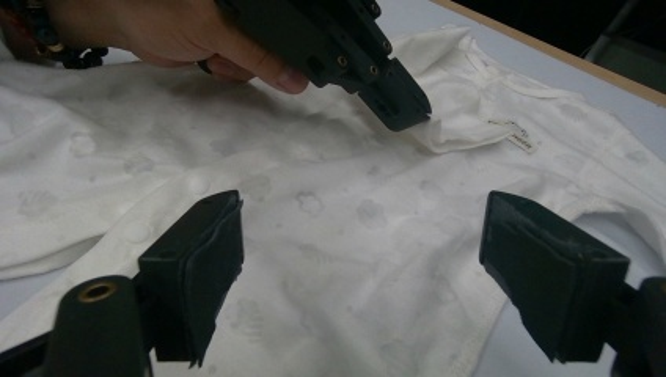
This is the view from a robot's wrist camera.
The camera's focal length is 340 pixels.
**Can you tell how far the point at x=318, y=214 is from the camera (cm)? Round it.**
The point at x=318, y=214 sits about 18 cm away.

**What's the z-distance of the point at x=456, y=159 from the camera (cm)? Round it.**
Around 22 cm.

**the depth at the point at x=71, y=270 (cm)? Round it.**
14 cm or so.

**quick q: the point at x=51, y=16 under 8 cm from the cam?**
No.

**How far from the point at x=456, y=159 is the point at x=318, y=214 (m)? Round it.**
About 0.10 m apart.

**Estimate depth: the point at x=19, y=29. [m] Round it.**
Its depth is about 0.20 m.

